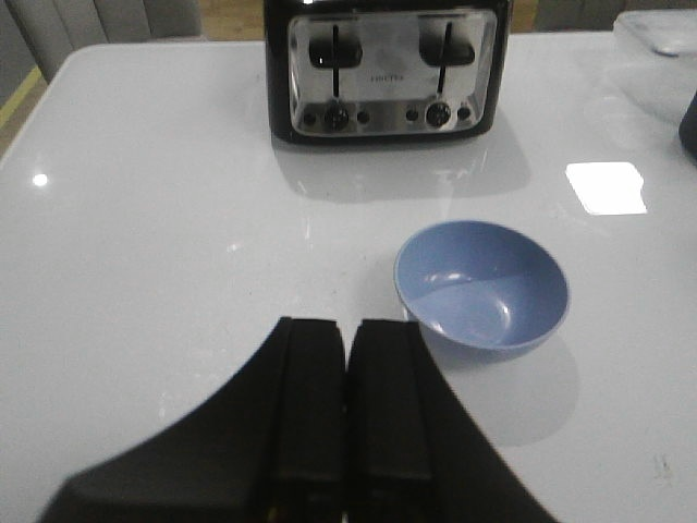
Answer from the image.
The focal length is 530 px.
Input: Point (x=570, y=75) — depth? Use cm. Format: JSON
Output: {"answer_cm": 75.7}
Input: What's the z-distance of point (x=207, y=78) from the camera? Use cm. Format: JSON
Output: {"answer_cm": 74.9}
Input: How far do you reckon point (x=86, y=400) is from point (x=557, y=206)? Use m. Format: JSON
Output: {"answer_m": 0.468}
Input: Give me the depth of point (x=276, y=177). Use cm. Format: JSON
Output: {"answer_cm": 59.4}
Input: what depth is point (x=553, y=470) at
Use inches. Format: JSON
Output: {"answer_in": 14.5}
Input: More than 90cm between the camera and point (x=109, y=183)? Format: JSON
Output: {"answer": false}
